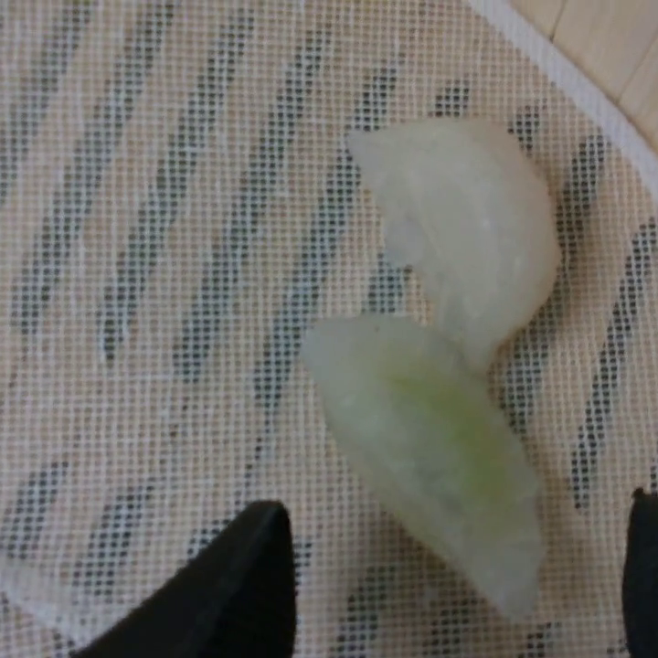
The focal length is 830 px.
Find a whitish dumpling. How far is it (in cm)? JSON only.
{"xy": [463, 220], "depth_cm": 14.2}
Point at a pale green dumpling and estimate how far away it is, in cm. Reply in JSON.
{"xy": [425, 440], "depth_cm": 13.5}
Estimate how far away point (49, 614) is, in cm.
12.7
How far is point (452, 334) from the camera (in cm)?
14.0
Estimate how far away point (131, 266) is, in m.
0.138
